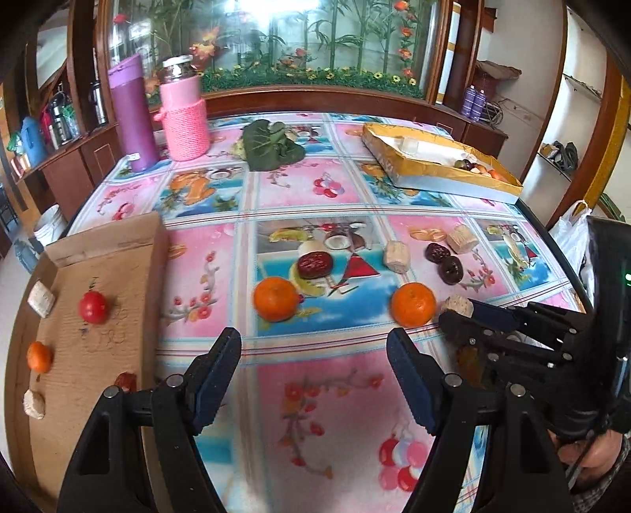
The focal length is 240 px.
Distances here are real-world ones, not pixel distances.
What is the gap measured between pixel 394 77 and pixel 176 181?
1.345 meters

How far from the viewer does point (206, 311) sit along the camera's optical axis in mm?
181

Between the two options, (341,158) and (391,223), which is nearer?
(391,223)

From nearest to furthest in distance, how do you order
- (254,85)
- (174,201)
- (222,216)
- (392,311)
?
(392,311) < (222,216) < (174,201) < (254,85)

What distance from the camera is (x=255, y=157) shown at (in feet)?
1.036

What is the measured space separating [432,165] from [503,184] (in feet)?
0.553

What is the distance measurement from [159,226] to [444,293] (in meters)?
0.278

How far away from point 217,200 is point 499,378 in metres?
0.317

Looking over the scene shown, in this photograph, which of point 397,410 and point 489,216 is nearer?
point 397,410

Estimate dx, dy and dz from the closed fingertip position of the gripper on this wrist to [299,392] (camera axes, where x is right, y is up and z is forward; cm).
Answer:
(-1.0, -5.0, 1.7)

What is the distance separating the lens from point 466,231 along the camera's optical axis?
0.746 feet

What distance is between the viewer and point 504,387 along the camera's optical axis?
8.2 cm

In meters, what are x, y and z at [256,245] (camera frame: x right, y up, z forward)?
(-0.056, 0.019, 0.230)

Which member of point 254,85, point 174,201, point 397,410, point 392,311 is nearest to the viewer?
point 397,410

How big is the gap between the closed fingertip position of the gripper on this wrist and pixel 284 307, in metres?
0.044

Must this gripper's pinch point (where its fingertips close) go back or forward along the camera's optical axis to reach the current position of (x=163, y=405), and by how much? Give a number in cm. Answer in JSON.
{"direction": "back", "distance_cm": 7.4}

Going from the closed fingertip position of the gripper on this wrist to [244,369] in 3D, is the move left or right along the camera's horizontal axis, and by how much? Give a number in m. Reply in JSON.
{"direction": "left", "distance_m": 0.049}

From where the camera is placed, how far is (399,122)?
490 mm

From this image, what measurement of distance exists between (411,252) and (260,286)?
6.18 inches

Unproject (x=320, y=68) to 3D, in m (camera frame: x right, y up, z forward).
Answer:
(0.028, 1.023, 0.952)

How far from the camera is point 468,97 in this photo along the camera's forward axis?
97.2cm

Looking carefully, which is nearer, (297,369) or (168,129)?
(297,369)

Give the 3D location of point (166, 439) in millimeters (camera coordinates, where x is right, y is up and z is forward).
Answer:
(-41, -48, 44)

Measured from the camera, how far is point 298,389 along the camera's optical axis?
149mm

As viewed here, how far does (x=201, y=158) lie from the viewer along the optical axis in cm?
36.0

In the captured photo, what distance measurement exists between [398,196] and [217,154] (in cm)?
30.7

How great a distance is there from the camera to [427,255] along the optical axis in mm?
230
